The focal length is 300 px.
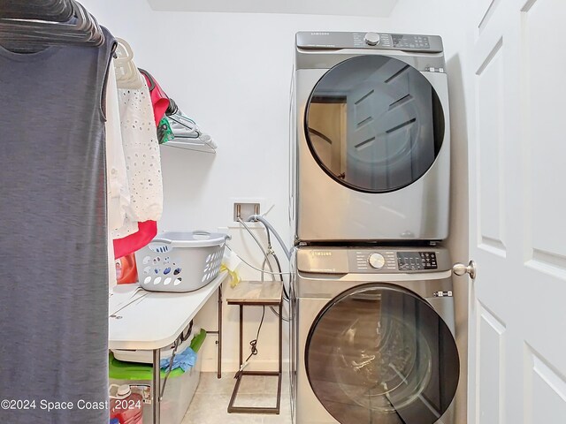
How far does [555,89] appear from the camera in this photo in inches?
22.6

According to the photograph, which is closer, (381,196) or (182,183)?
(381,196)

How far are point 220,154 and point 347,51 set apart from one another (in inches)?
43.5

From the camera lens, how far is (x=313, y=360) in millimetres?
1091

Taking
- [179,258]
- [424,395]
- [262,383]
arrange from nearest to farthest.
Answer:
[424,395]
[179,258]
[262,383]

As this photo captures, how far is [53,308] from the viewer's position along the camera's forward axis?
68 cm

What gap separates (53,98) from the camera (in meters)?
0.68

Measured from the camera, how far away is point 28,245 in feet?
2.20

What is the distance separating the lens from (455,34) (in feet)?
4.18

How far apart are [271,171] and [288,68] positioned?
71 cm

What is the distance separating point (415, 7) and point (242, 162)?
1.33 meters

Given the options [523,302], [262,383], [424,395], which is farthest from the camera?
[262,383]

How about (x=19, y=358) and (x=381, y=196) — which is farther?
(x=381, y=196)

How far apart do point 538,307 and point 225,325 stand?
69.6 inches

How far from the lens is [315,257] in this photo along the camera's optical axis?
1.12 metres

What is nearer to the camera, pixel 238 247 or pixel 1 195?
pixel 1 195

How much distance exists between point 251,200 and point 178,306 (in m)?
0.88

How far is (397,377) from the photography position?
1.13 m

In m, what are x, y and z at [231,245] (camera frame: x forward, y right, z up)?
(2.01, -0.35, -0.22)

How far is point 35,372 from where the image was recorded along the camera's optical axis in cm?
68

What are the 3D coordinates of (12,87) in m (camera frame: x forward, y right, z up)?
(0.68, -0.61, 0.28)

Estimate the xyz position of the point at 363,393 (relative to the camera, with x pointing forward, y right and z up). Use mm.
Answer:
(1111, 298, -676)

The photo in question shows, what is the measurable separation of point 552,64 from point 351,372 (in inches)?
41.9
